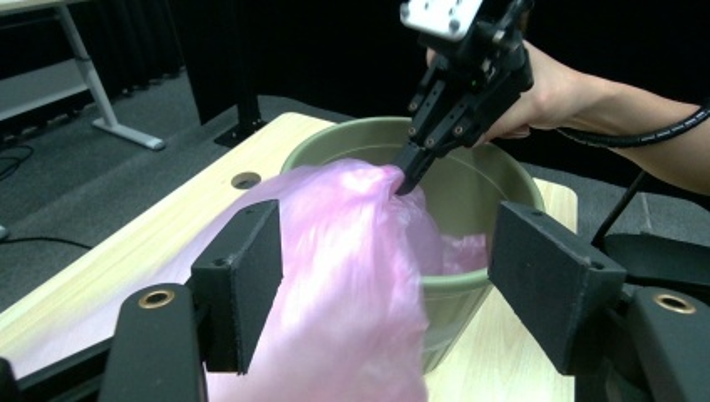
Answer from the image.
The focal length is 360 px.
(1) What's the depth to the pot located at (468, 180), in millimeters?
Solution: 368 millimeters.
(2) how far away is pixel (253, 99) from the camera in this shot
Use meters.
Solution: 1.834 meters from the camera.
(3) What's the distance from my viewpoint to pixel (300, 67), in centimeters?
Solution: I'd say 181.1 centimeters.
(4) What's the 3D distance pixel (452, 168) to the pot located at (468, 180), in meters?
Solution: roughly 0.020 meters
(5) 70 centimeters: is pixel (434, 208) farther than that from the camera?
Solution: No.
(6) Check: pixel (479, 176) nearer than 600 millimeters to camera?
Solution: Yes.
